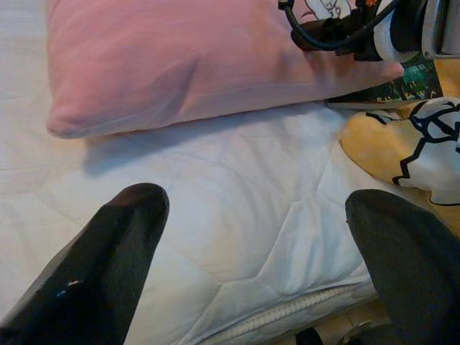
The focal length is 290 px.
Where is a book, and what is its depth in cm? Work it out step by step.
Pixel: (419, 84)
Edge pixels: (326, 101), (437, 73)
Size in pixels = sqrt((437 - 326)**2 + (101 - 73)**2) = 114 px
Actual size ~ 15.6 cm
Depth = focal length * actual size / size in pixels = 290 * 15.6 / 114 = 39.7 cm
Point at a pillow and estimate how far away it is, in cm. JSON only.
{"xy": [136, 64], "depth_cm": 25.6}
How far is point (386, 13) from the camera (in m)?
0.246
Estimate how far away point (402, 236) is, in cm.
7.2
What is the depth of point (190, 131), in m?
0.344
